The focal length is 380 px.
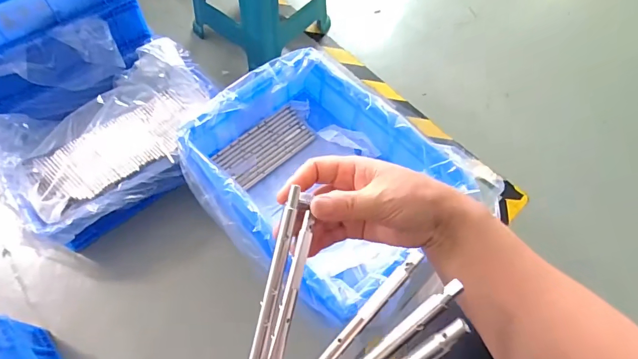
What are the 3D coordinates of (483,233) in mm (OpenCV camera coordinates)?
(118, 39, 273)

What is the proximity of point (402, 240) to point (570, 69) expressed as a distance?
1.960 meters

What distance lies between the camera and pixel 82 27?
2.347 ft

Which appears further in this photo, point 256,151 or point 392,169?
point 256,151

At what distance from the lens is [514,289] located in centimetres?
26.3

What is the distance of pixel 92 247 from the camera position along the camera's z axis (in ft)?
2.486

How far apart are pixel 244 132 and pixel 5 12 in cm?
44.4

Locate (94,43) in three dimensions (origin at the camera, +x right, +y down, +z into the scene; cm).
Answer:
(-42.2, -25.4, 71.0)

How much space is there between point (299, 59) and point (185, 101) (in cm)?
25.0

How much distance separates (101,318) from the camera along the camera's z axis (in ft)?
2.288

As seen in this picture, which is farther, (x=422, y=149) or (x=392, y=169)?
(x=422, y=149)

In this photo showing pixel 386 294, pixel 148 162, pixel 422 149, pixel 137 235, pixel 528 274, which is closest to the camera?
pixel 386 294

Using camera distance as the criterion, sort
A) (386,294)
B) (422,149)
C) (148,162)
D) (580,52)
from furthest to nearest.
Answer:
(580,52), (148,162), (422,149), (386,294)

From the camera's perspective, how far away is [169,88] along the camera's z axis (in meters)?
0.758

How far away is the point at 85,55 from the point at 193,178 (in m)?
0.313

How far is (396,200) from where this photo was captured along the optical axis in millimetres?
262

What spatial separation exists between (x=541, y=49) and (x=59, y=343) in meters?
2.158

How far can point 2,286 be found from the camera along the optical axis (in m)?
0.696

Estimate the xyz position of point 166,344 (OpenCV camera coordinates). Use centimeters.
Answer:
(-29.2, 31.5, 72.3)

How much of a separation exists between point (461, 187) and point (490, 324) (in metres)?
0.352

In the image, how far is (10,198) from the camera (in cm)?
66.2

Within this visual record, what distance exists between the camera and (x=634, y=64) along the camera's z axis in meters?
1.566

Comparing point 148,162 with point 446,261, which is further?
point 148,162
